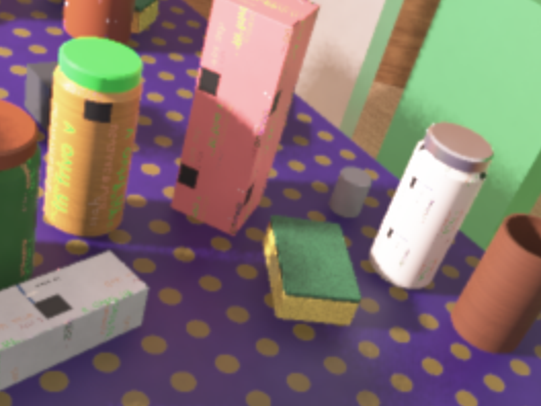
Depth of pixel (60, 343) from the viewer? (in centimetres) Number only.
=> 50.9
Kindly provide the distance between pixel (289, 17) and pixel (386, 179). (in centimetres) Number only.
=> 30.4
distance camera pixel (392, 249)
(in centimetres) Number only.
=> 67.5
